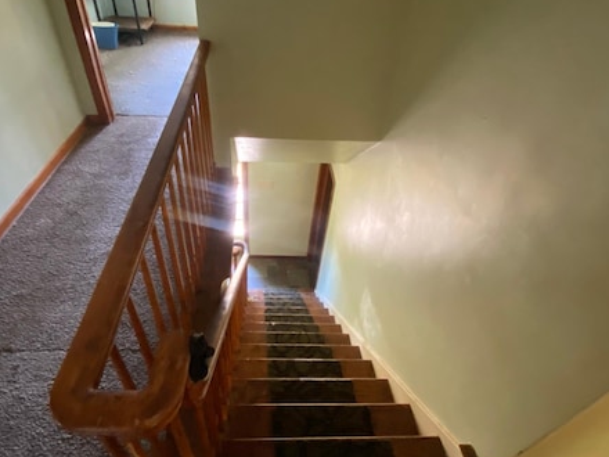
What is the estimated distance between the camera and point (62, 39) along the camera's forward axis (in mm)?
2418

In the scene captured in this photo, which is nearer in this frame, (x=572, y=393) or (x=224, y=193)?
(x=572, y=393)

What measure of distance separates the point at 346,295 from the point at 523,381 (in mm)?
2495

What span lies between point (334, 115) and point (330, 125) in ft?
0.23

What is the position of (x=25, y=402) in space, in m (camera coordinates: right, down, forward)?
(-1.05, 0.65, 1.38)

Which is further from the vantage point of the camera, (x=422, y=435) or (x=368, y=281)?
(x=368, y=281)

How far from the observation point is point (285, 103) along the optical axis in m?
2.44

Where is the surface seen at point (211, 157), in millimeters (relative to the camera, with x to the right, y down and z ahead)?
(-601, -454, 2374)

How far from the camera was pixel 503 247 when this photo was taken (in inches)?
50.5

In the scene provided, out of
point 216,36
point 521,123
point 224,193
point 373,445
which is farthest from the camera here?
point 224,193

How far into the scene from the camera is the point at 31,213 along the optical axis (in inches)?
84.0

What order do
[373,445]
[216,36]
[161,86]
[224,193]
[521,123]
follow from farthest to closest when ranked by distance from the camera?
[161,86] > [224,193] > [216,36] > [373,445] > [521,123]

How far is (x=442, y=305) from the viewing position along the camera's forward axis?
168 centimetres

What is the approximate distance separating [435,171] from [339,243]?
2469mm

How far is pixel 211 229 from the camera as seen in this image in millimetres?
2252

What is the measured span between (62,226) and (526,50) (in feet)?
7.57

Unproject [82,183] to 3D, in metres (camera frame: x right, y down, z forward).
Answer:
(-1.44, -0.29, 2.36)

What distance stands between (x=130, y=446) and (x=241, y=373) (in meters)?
1.48

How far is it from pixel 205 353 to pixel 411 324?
1313mm

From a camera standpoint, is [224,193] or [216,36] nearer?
[216,36]

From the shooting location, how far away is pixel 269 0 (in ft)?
6.56

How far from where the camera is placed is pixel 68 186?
2329mm

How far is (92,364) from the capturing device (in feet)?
2.24
